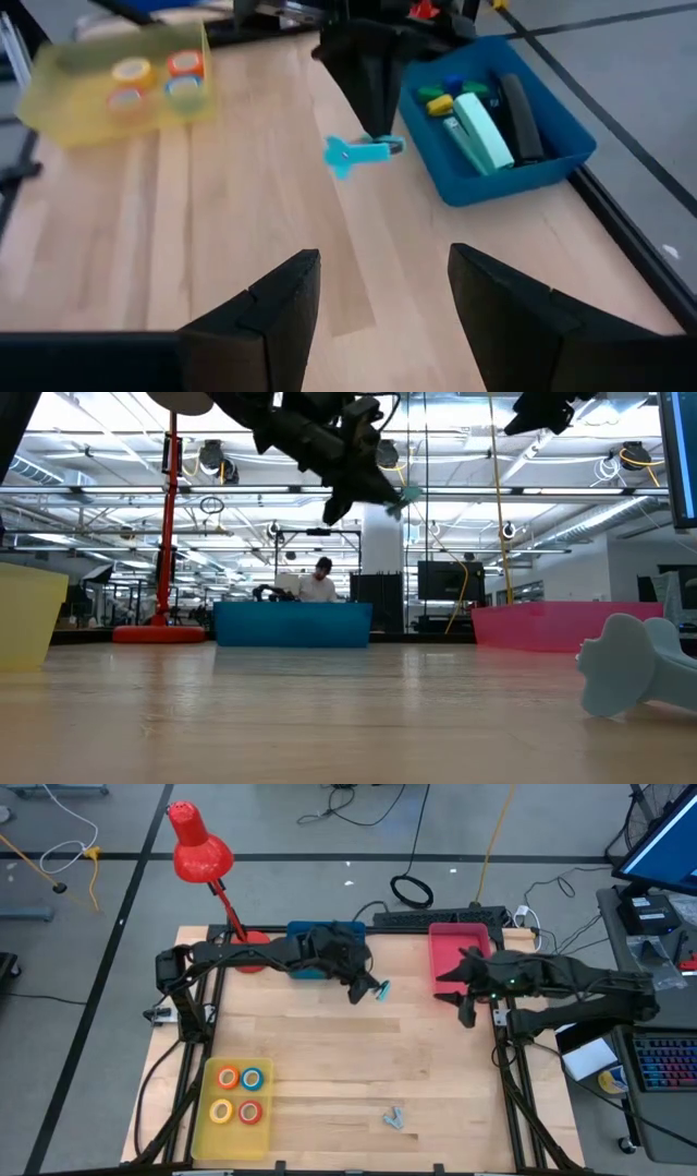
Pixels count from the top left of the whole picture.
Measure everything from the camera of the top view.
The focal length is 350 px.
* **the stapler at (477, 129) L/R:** right
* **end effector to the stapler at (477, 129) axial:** 36.0 cm
